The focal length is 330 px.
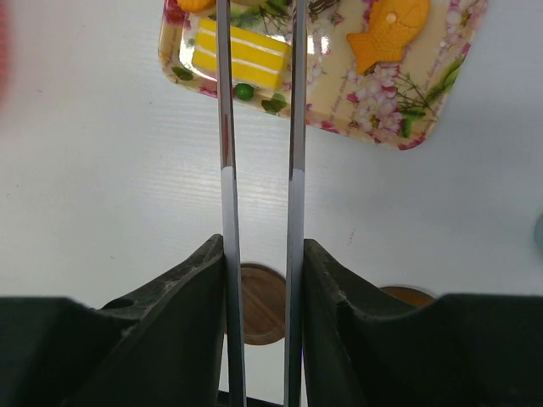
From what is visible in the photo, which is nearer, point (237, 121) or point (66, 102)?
point (237, 121)

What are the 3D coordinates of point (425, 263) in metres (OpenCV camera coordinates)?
(0.134, 0.053, 0.283)

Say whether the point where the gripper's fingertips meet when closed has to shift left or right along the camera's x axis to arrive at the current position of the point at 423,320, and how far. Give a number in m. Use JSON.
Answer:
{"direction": "right", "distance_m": 0.020}

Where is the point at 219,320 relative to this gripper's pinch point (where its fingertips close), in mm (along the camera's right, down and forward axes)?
(-15, 24, -31)

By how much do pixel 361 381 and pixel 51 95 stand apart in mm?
341

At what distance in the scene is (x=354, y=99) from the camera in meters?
0.251

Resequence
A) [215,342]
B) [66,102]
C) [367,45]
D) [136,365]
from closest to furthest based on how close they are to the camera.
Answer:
1. [136,365]
2. [215,342]
3. [367,45]
4. [66,102]

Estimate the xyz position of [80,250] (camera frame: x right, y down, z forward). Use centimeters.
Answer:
(-19.6, 5.2, 34.3)

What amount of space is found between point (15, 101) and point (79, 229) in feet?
0.430

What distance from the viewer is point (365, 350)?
0.170ft

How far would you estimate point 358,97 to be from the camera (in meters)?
0.251

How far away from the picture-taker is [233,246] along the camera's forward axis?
11.9 centimetres

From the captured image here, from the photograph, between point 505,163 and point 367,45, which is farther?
point 505,163

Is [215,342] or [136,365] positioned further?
[215,342]

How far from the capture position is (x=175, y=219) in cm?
31.2

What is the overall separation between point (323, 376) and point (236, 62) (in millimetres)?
208

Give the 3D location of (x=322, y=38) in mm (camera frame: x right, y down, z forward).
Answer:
(39, -118, 241)

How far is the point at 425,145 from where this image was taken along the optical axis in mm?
254

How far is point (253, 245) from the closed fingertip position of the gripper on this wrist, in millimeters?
160

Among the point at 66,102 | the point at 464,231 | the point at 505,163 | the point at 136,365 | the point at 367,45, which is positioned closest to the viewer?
the point at 136,365

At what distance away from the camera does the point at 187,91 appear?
27.3 cm

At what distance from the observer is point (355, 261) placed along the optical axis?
294mm

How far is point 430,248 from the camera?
27.8 centimetres

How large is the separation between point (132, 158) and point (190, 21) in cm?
12.6

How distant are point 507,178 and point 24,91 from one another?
41.5 centimetres

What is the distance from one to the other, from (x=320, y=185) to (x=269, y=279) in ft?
0.329

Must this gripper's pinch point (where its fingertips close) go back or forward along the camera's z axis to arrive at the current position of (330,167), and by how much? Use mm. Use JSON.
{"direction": "forward", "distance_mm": 123}
